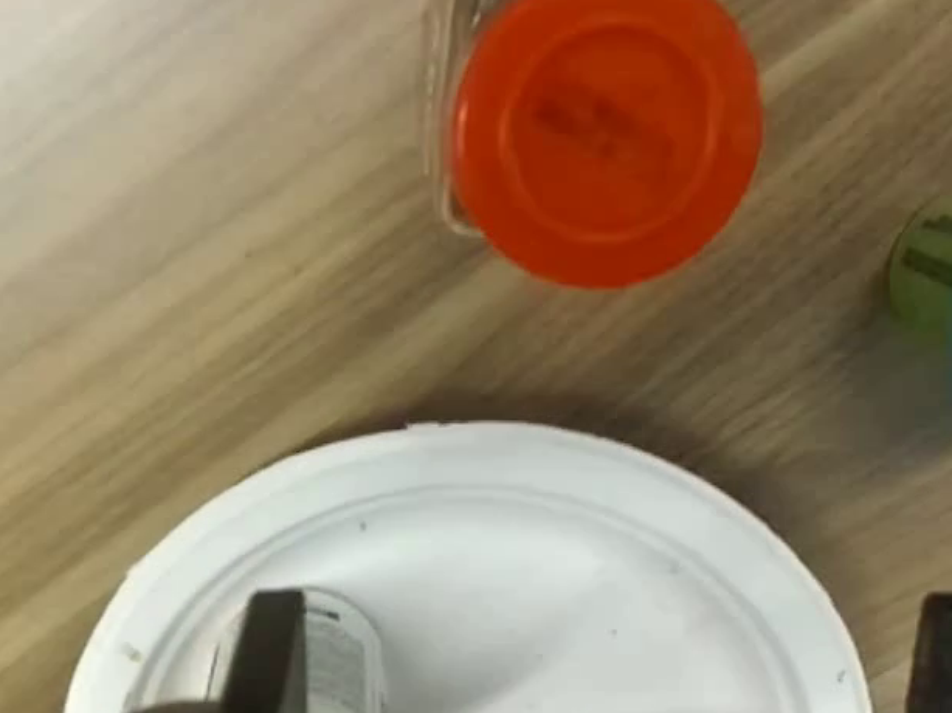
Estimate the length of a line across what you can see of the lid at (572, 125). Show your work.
Real size ≈ 4.3 cm
Endpoints: (450, 125), (760, 125)
Size in the image = 760 - 450 = 310 px
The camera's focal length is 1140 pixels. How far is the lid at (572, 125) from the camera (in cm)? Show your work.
Distance from the camera = focal length · real size / size in the image = 1140 · 4.3 / 310 = 15.8 cm
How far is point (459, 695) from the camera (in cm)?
31.5
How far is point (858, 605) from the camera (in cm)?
30.9
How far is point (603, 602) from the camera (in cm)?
30.5
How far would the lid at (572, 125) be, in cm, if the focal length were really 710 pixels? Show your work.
Distance from the camera = focal length · real size / size in the image = 710 · 4.3 / 310 = 9.8 cm
